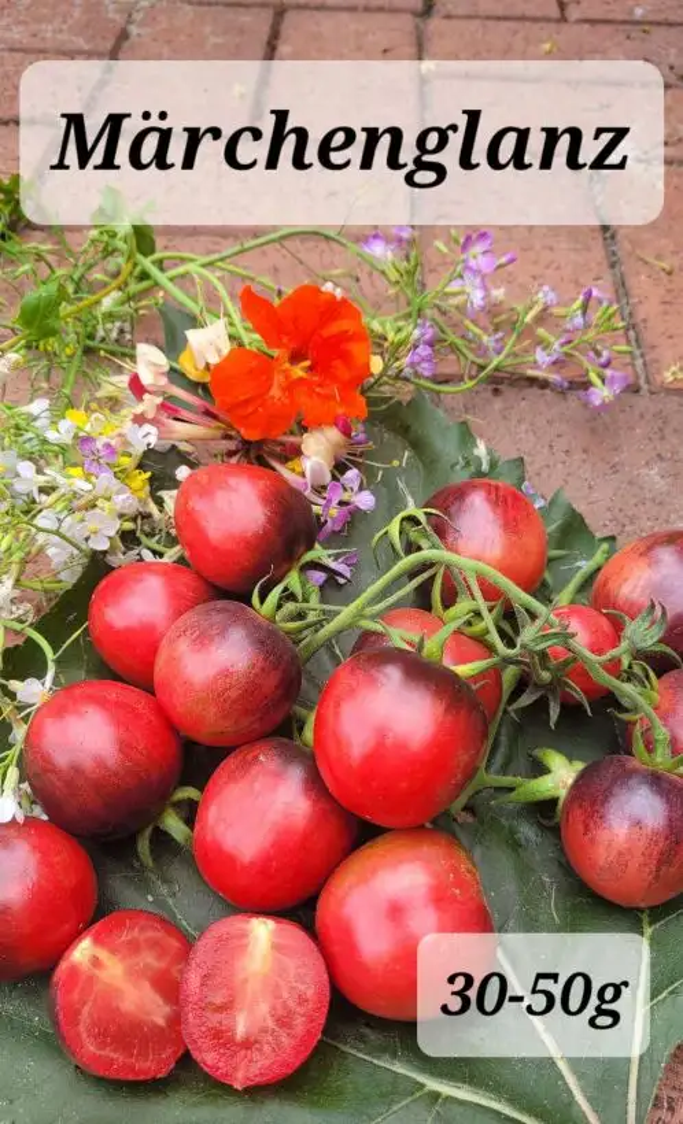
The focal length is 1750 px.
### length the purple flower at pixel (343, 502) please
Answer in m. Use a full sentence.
Taking its longest dimension, the purple flower at pixel (343, 502) measures about 0.021 meters.

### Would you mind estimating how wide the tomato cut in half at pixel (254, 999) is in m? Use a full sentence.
The true width of the tomato cut in half at pixel (254, 999) is 0.032 meters.

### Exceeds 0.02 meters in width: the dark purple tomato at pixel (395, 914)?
Yes

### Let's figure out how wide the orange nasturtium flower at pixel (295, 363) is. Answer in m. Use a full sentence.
For the orange nasturtium flower at pixel (295, 363), the width is 0.045 meters.

